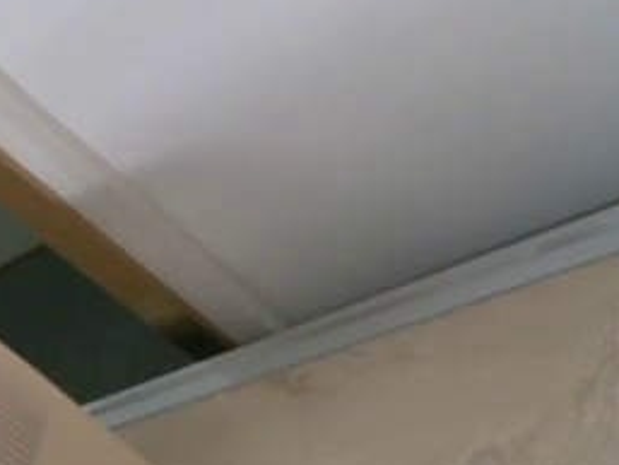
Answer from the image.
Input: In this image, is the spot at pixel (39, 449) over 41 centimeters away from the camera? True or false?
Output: true
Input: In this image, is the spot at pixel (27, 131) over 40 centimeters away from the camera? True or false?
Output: true
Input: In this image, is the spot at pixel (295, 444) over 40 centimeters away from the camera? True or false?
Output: true
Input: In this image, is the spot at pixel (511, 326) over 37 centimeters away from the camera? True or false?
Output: true
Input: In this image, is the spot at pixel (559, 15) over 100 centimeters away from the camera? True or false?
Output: false
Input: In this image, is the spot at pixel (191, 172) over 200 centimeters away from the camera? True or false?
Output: false
